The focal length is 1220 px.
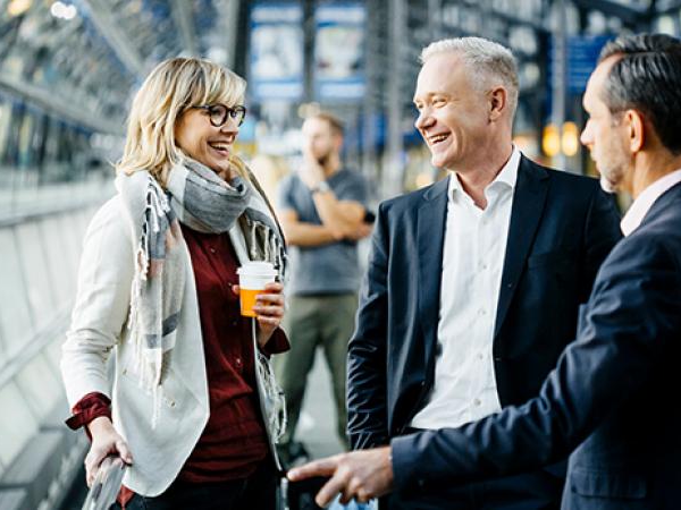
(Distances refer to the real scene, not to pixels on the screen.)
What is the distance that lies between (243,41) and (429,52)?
33.3 ft

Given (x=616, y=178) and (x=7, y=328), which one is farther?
(x=7, y=328)

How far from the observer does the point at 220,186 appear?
313 cm

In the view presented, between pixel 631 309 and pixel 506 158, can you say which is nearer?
pixel 631 309

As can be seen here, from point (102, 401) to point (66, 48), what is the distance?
1519 centimetres

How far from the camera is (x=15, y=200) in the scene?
627 inches

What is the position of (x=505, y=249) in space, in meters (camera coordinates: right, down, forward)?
(0.41, -0.01, 3.03)

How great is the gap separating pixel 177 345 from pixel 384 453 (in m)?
0.91

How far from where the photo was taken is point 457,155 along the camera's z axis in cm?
314

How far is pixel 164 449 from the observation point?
10.0 ft

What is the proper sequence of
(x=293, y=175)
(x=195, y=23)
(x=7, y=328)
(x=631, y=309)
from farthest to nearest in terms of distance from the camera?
(x=195, y=23) > (x=7, y=328) > (x=293, y=175) > (x=631, y=309)

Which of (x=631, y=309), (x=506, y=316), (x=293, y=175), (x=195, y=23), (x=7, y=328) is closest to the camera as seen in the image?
(x=631, y=309)

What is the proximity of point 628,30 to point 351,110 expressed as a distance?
34.3 metres

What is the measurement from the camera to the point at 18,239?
39.6 feet

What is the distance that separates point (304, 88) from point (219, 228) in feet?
63.3

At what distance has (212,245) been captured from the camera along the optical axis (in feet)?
10.7

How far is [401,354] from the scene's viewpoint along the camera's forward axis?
3123mm

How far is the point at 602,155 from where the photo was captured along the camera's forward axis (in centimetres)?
240

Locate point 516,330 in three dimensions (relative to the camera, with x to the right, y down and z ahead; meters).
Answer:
(0.43, 0.18, 2.98)

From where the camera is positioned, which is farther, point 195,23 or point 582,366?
point 195,23

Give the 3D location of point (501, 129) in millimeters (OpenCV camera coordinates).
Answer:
(420, -328, 3193)

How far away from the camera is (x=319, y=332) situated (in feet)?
22.1

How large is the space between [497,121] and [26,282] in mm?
8798
